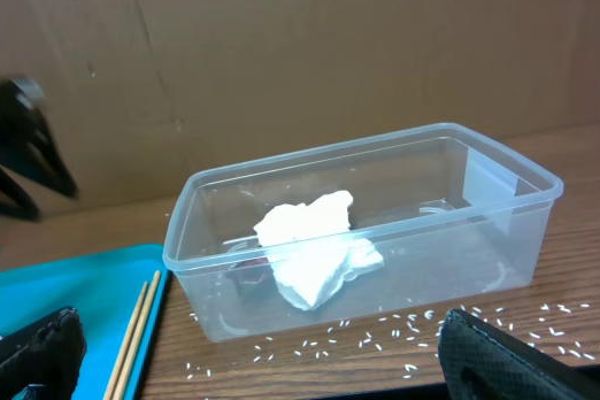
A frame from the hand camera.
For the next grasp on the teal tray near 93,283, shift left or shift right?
Left.

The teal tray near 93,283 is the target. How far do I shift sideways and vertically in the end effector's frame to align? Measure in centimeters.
20.6 cm left and 22.1 cm down.

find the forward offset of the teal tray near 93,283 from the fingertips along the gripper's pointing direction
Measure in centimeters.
Around 29.5 cm.

